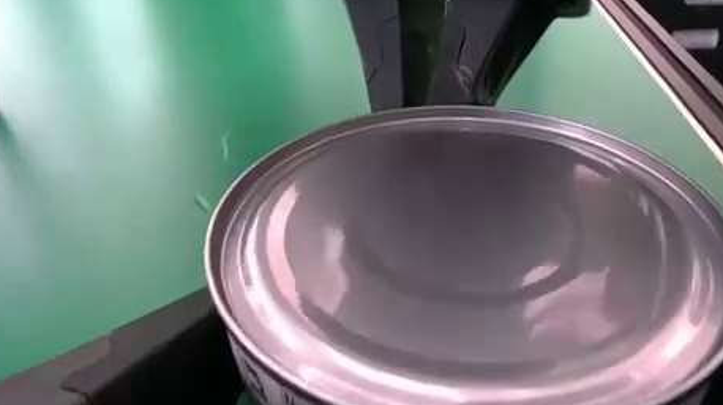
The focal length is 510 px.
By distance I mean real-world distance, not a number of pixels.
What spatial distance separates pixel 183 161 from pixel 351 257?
0.420 feet

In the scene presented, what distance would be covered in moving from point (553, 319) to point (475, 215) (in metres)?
0.021

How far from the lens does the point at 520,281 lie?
0.234 ft

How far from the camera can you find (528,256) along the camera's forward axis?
0.074m

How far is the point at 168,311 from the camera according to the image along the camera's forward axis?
0.087m

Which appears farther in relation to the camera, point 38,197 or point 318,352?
point 38,197

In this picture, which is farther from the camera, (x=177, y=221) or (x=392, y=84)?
(x=177, y=221)

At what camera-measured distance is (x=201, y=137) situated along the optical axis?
20.0 cm

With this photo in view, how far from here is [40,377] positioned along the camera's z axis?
66 millimetres

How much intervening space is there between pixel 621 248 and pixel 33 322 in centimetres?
13.4

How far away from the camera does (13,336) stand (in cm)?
12.9

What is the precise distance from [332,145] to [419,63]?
3.8 cm

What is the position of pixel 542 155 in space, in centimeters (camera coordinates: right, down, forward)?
(3.2, -0.8, 8.8)

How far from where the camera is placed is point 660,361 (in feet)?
0.193

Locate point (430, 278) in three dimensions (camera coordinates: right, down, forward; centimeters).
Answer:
(1.0, 1.1, 7.3)

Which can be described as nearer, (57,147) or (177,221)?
(177,221)

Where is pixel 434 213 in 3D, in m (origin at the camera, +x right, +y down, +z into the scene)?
(0.012, 0.002, 0.081)

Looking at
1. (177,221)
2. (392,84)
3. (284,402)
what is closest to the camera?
(284,402)

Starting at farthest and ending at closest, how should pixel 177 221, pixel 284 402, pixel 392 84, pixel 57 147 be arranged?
pixel 57 147 → pixel 177 221 → pixel 392 84 → pixel 284 402

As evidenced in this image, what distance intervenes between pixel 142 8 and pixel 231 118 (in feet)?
0.602

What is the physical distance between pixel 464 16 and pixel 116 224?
11.9 cm

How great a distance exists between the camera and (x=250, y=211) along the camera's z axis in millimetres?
84

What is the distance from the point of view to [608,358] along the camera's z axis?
2.38 inches
